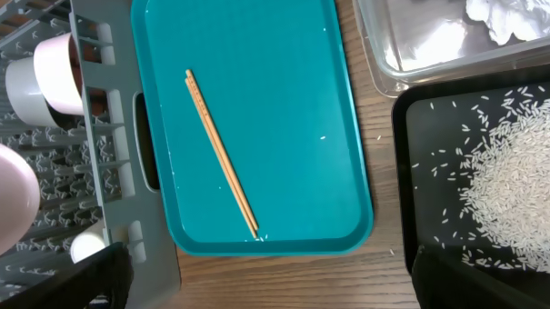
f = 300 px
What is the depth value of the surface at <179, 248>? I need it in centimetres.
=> Estimated at 45.7 centimetres.
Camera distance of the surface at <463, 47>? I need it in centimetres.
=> The depth is 26.5 centimetres.
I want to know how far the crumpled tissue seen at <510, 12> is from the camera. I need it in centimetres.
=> Estimated at 24.5 centimetres.
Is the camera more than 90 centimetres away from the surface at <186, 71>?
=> no
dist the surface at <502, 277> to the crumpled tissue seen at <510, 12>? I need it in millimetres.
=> They're about 231 millimetres apart.
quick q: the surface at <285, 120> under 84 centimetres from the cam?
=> yes
